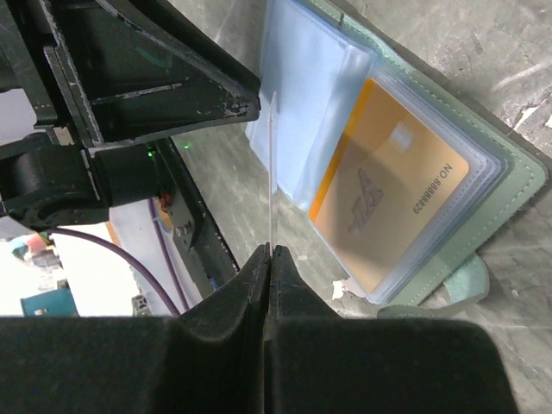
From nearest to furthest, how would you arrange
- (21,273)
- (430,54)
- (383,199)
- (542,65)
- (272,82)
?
(542,65) < (430,54) < (383,199) < (272,82) < (21,273)

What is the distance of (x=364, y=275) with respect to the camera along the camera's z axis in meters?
0.18

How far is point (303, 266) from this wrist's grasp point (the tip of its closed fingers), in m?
0.10

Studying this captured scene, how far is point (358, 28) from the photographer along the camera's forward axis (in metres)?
0.16

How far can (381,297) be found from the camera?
0.17 meters

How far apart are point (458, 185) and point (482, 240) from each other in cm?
2.2

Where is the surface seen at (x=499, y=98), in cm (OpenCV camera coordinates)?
(7.2, -3.5, 11.8)

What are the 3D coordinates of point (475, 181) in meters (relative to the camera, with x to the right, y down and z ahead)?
(0.065, -0.008, 0.119)

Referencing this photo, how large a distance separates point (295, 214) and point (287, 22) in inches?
4.32

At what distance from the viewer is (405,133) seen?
0.447 ft

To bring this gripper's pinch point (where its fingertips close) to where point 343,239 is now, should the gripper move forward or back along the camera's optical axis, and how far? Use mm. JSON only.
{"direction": "forward", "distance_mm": 34}

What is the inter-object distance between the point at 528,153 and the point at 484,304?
0.203 ft

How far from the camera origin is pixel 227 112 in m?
0.20

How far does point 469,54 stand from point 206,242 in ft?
1.01

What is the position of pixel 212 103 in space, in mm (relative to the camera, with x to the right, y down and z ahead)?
(-33, -54, 194)

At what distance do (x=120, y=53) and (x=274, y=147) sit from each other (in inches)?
3.52

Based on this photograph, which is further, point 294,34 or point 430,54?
point 294,34

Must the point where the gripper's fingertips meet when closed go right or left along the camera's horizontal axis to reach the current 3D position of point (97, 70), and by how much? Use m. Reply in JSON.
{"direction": "left", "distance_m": 0.082}

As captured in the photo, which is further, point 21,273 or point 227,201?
point 21,273

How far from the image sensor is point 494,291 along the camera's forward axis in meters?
0.14

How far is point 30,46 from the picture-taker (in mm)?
163

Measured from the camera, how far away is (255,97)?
194 mm

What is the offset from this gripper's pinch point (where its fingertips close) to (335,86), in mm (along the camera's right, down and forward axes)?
(27, -70, 12)

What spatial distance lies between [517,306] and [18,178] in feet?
1.24

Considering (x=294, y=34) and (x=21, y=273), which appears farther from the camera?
(x=21, y=273)

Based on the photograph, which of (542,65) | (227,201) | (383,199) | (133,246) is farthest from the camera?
(133,246)

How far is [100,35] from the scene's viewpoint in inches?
6.63
